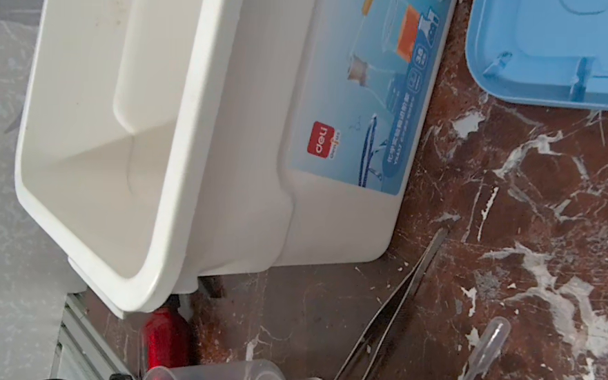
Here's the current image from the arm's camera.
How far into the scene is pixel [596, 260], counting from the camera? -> 219 mm.
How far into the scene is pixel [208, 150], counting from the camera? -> 189 mm.
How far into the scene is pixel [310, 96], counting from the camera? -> 231 mm.
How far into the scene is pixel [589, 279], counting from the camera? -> 219 mm.
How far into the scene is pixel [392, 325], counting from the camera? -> 309 mm.
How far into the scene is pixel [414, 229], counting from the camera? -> 308 mm.
